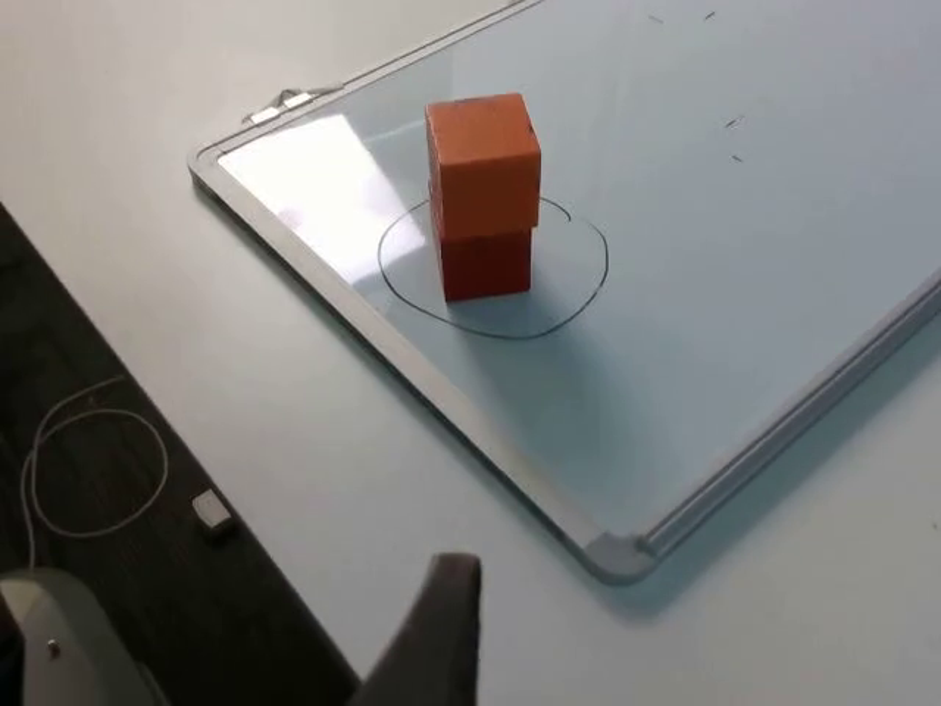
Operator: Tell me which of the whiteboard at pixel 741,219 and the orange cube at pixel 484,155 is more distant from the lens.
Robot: whiteboard
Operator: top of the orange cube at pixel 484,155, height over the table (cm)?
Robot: 11.2
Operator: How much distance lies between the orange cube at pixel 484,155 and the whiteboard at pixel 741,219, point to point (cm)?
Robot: 20.2
